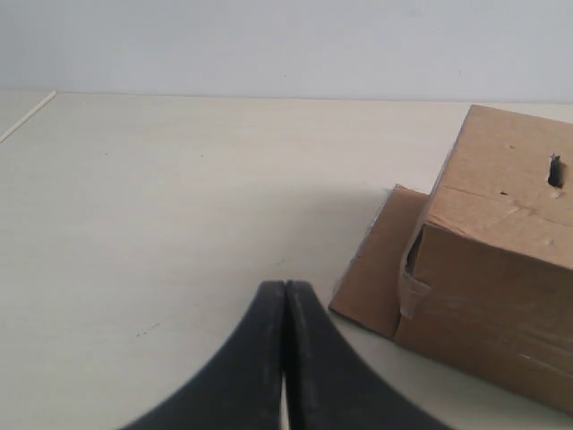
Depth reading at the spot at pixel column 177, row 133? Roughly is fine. about 23 inches
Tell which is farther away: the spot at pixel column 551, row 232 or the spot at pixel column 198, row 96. the spot at pixel column 198, row 96
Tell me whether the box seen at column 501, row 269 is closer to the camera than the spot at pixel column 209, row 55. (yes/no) yes
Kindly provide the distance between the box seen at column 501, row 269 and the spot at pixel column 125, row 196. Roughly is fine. about 14 inches
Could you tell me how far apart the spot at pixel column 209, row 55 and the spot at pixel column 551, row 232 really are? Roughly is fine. about 20 inches
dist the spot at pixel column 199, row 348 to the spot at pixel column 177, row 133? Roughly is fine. about 13 inches
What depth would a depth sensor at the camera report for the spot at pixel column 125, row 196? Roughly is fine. about 18 inches
